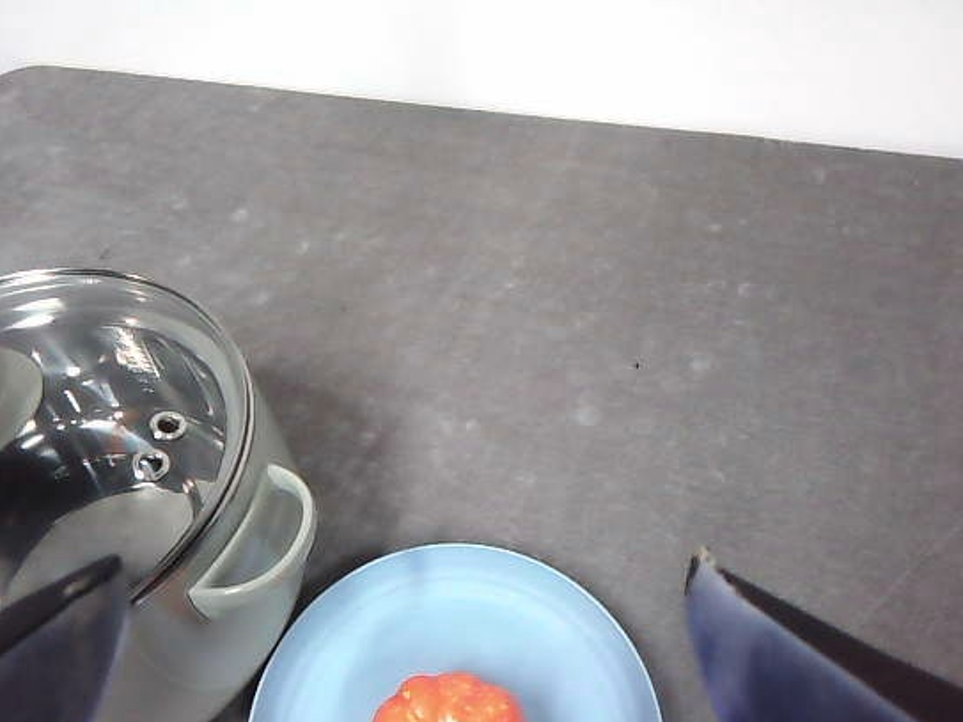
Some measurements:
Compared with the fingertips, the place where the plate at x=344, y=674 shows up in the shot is lower.
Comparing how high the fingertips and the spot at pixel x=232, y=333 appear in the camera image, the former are lower.
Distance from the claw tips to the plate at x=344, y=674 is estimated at 0.315 metres.
